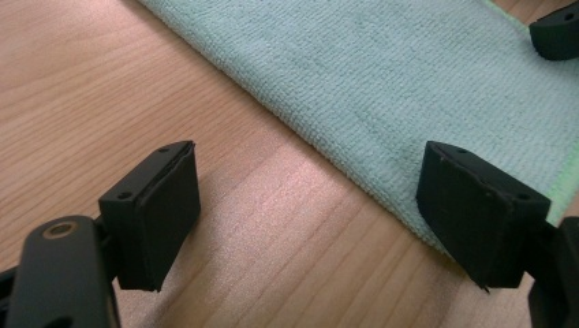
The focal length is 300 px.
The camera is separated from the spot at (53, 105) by 12 cm.
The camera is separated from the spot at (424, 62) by 12 cm.
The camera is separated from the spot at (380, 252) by 10 cm.
